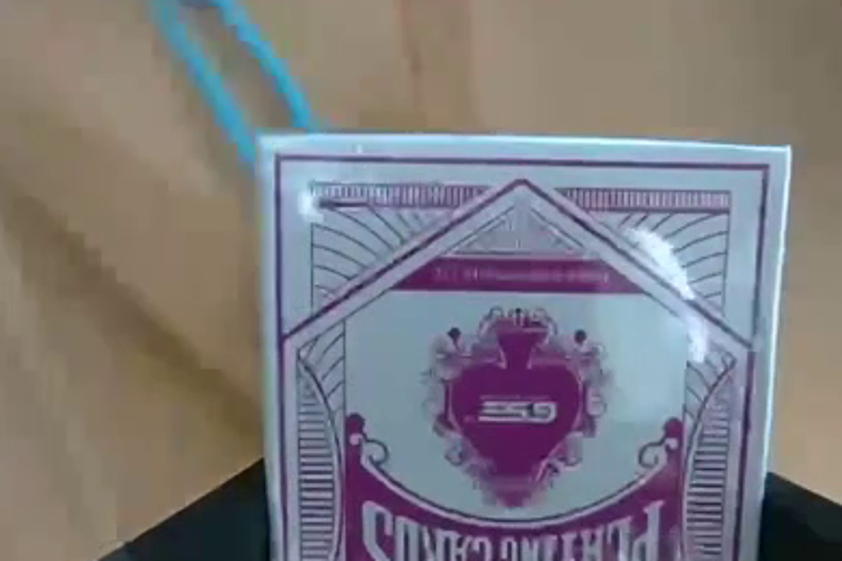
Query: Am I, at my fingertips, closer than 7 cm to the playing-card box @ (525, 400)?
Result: Yep
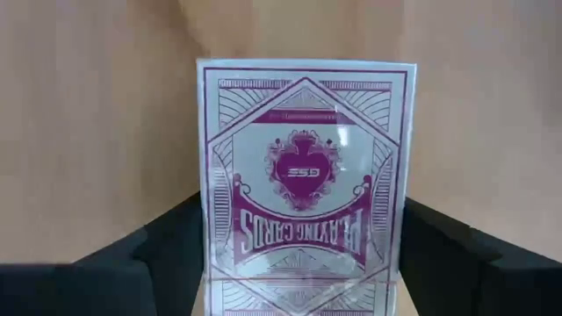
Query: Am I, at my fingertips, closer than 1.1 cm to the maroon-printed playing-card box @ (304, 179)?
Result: Nope
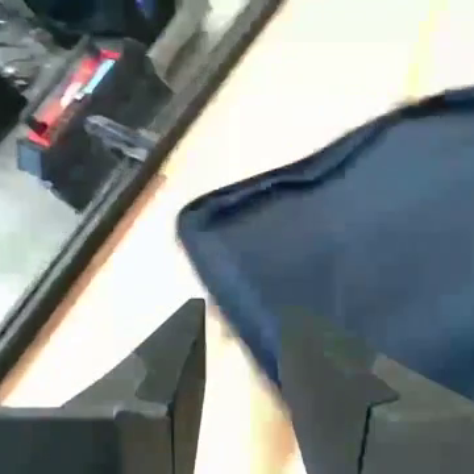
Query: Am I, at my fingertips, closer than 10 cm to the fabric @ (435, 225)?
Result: Nope
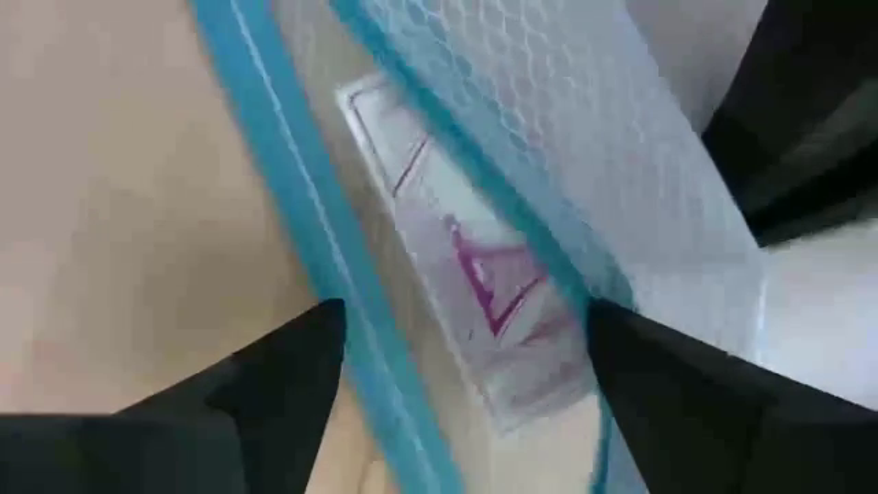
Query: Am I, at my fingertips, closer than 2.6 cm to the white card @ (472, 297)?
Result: Yep
